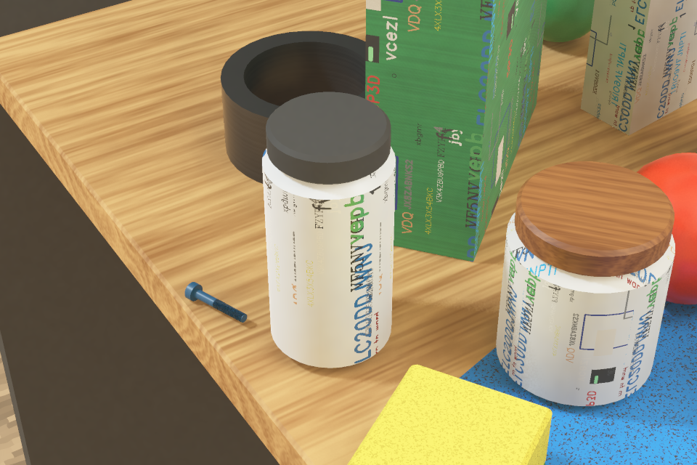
Q1. Is the jar located at <329, 228> nearer the camera than the bolt located at <198, 293>, or is it the reverse?
A1. jar

Q2. Is the point at <634, 86> nearer the camera than the point at <295, 179>, or is it the reverse?
A2. point at <295, 179>

Q3. Is the point at <268, 340> nearer the camera than the point at <10, 454>, or is it the reverse?
A3. point at <268, 340>

